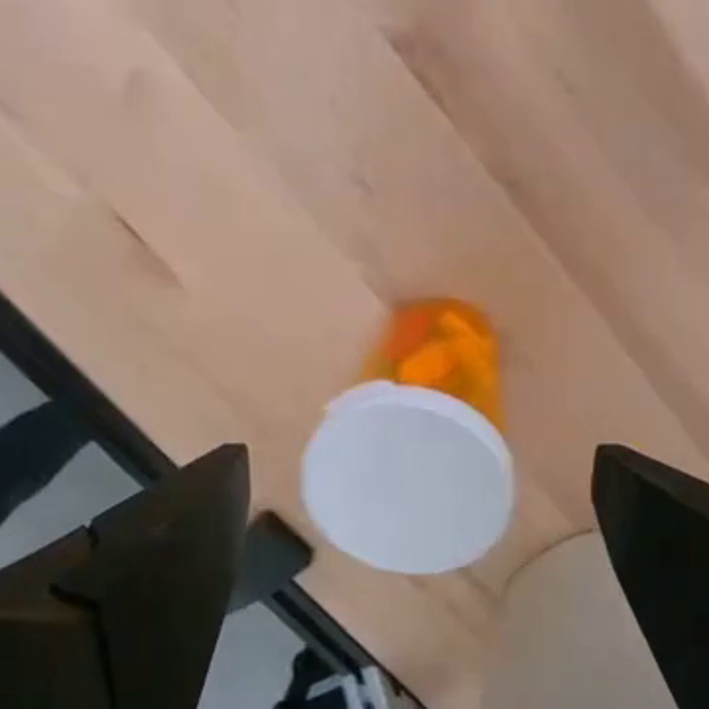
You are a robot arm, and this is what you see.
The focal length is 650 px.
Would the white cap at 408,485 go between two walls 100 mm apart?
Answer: yes
